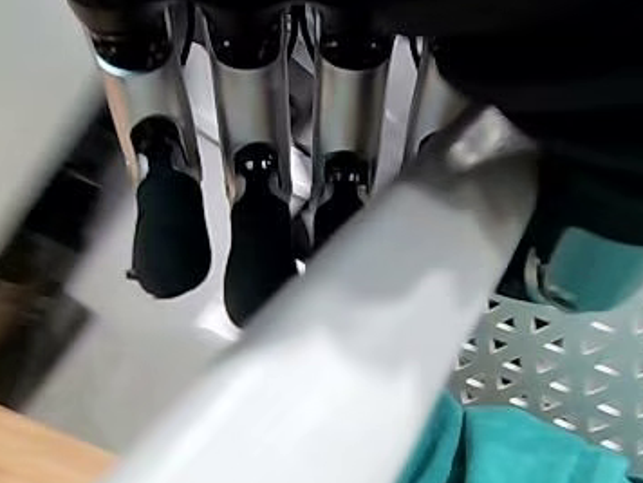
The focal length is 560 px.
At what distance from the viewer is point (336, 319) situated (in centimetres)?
7.5

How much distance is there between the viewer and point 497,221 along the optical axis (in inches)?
3.61

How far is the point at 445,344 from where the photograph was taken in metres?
0.085

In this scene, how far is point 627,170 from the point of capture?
0.245 ft

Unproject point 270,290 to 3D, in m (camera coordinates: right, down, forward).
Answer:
(-0.012, 0.012, 0.135)

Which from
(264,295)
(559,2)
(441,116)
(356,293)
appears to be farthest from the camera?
(264,295)

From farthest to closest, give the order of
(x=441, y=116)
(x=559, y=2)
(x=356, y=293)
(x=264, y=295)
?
(x=264, y=295) > (x=441, y=116) > (x=356, y=293) > (x=559, y=2)

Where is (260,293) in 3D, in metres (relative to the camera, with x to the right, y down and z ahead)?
(-0.015, 0.013, 0.135)

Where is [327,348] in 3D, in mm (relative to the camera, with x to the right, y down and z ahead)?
(1, 14, 73)

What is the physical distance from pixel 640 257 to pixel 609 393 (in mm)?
137

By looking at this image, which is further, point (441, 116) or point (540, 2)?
point (441, 116)

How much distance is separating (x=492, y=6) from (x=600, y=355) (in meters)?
0.176

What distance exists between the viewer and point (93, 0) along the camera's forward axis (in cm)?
8.9

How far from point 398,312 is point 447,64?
0.033 metres

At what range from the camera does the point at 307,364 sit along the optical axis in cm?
7.1

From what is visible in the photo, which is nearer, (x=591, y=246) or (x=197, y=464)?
(x=197, y=464)

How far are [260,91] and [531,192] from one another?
0.242ft

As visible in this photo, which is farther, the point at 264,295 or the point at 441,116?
the point at 264,295

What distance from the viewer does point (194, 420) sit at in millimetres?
61

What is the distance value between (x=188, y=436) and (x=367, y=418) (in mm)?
24

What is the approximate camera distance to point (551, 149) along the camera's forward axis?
0.259ft

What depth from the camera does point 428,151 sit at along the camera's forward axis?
98 mm

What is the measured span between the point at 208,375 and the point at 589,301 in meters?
0.071
